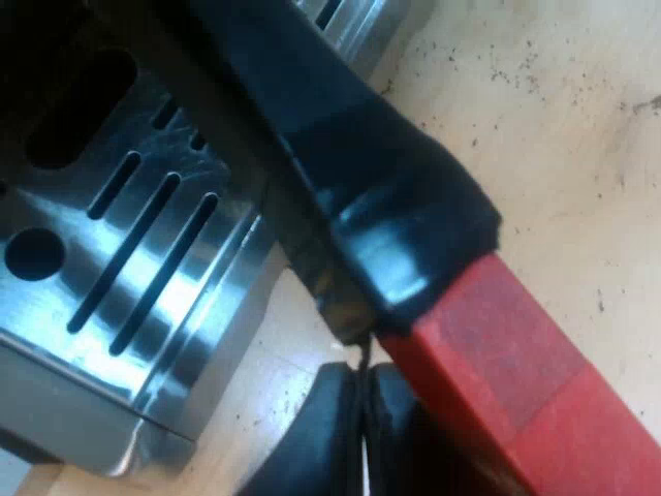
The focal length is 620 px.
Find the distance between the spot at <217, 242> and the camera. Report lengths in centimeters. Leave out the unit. 23
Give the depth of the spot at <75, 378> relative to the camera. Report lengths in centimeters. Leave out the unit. 20
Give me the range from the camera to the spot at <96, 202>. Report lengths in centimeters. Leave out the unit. 22
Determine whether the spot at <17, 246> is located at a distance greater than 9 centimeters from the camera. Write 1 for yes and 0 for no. 1
